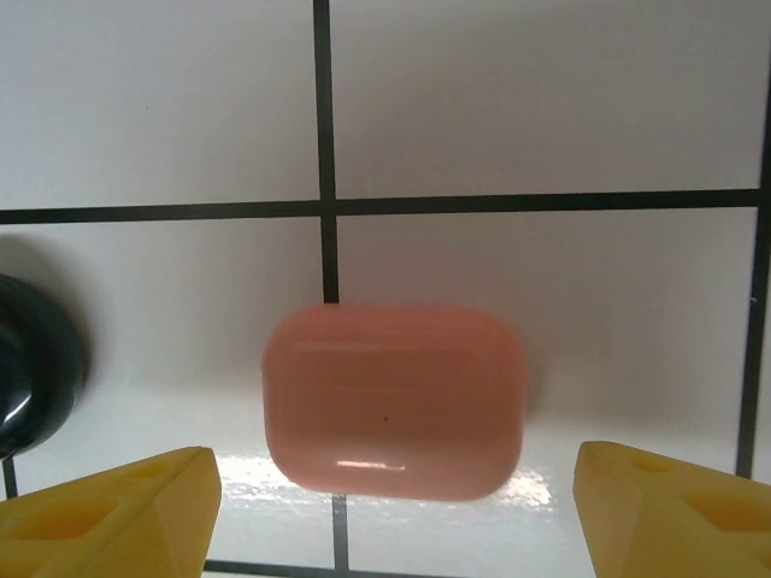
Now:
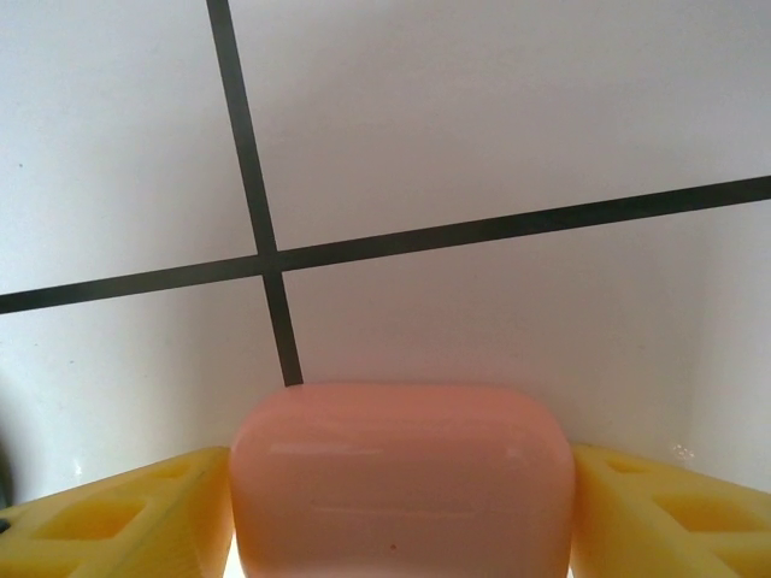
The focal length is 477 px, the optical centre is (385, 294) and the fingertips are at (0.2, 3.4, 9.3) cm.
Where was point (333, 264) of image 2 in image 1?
[377, 214]
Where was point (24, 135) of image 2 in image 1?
[155, 87]
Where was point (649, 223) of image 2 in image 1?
[630, 212]
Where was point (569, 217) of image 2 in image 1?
[571, 201]
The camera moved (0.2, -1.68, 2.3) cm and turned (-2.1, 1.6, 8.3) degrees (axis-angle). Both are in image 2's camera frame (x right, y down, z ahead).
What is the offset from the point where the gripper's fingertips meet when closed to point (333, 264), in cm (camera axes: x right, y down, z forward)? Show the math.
In image 1: (377, 214)
Lens distortion: small
With the camera's turn undone = (377, 214) rotated by (2.1, -1.6, -8.3) degrees = (351, 199)
Disparity in y = 199 - 264 = -65 px
Pixels from centre = 199 - 294 = -95 px
Depth = (focal length * move down - pixels from centre * move ahead) / disparity = (477 * (-1.68) - (-95) * 2.3) / (-65) = (-801.36 - (-218.5)) / (-65) = -582.86 / (-65) = 9.0 cm
Right of the camera = (x - centre x) * depth / focal length = (333 - 385) * 9.0 / 477 = -1.0 cm
Down from the camera = (y - centre y) * depth / focal length = (264 - 294) * 9.0 / 477 = -0.6 cm
From the fingertips = (right, down, depth) - fingertips = (-1.0, -0.6, 9.0) - (0.2, 3.4, 9.3) = (-1.2, -4.0, -0.3) cm
Between the fingers? no
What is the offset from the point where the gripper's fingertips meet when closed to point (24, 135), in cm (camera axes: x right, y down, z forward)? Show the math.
In image 1: (155, 87)
Lens distortion: small
With the camera's turn undone = (155, 87) rotated by (2.1, -1.6, -8.3) degrees = (105, 100)
Disparity in x = 105 - 24 = 81 px
Pixels from centre = 105 - 385 = -280 px
Depth = (focal length * move right - pixels from centre * move ahead) / disparity = (477 * 0.2 - (-280) * 2.3) / 81 = (95.4 - (-644)) / 81 = 739.4 / 81 = 9.1 cm
Right of the camera = (x - centre x) * depth / focal length = (24 - 385) * 9.1 / 477 = -6.9 cm
Down from the camera = (y - centre y) * depth / focal length = (135 - 294) * 9.1 / 477 = -3.0 cm
From the fingertips = (right, down, depth) - fingertips = (-6.9, -3.0, 9.1) - (0.2, 3.4, 9.3) = (-7.1, -6.4, -0.2) cm
Between the fingers? no
